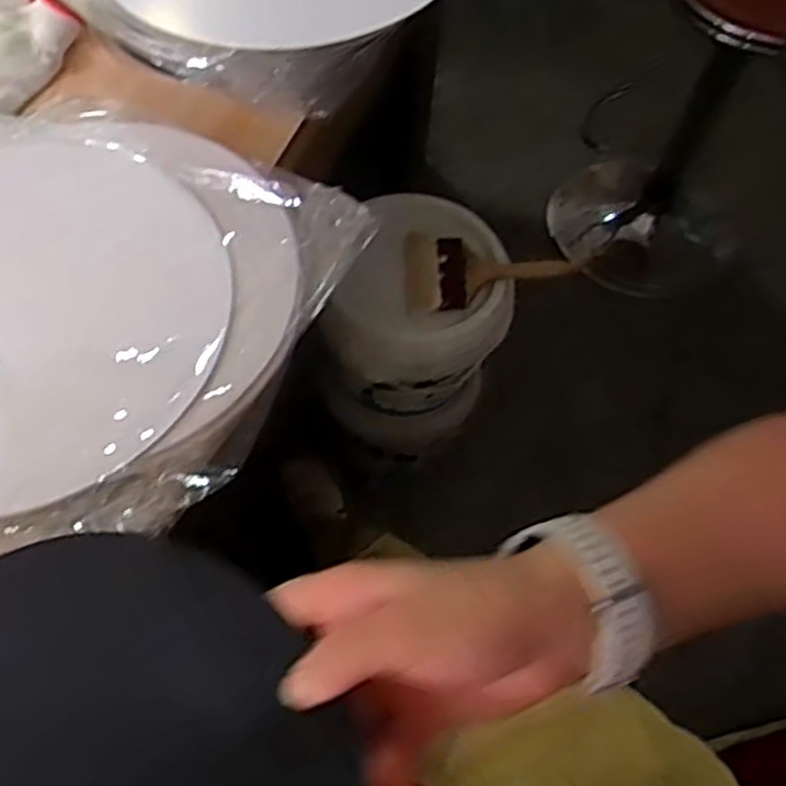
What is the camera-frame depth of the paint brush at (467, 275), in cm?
101.0
